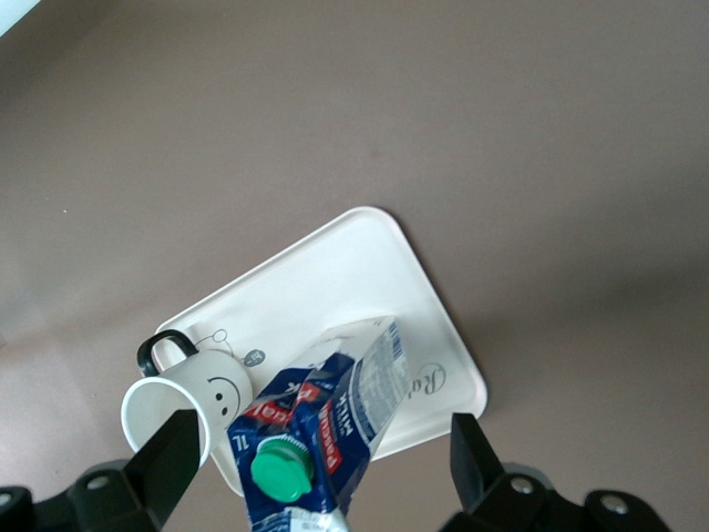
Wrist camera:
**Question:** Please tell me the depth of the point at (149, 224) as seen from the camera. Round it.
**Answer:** 46 cm.

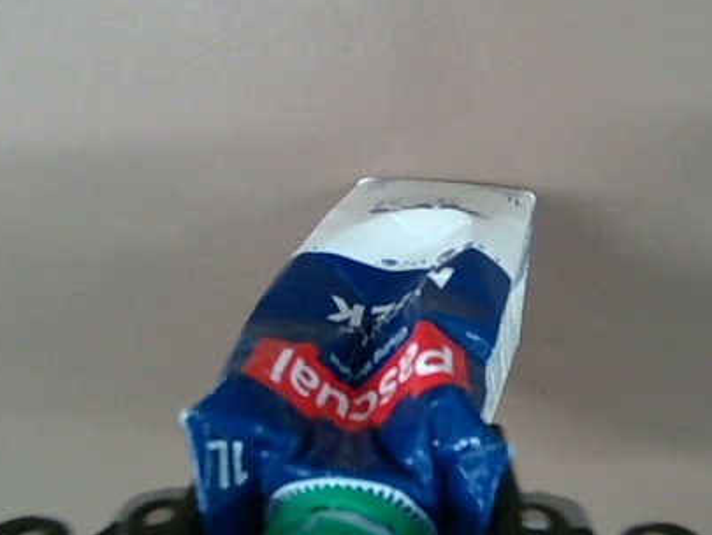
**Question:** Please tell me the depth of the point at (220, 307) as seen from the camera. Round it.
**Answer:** 34 cm.

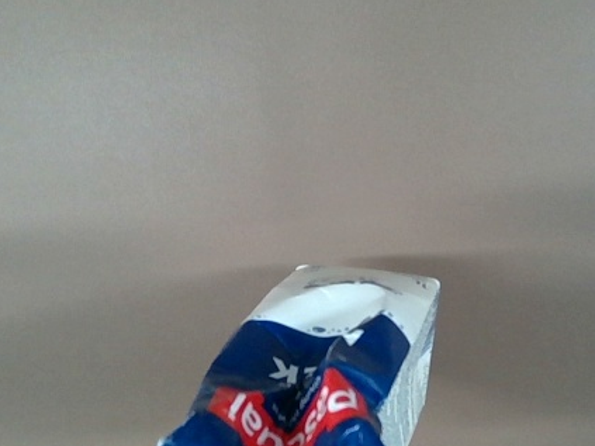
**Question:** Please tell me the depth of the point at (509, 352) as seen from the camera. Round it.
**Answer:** 34 cm.

